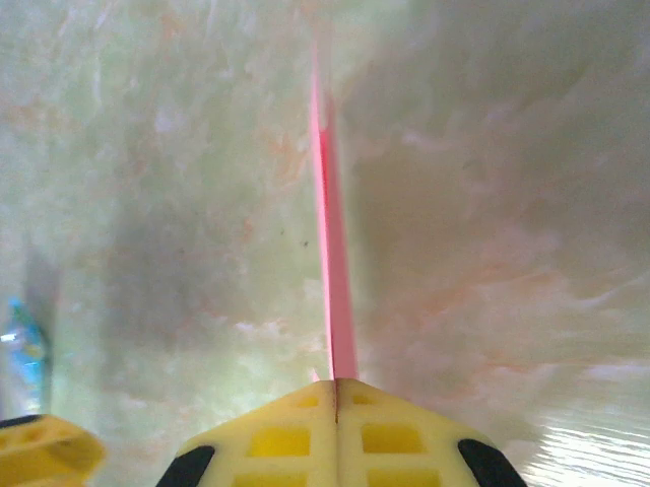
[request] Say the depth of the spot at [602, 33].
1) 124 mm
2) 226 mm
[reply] 1)
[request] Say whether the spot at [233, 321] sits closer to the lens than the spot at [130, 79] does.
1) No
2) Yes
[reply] 2)
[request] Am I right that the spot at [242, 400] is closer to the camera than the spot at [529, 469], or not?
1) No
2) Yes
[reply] 1)
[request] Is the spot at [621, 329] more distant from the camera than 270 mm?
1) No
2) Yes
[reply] 1)
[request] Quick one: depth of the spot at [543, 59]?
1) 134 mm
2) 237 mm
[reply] 1)
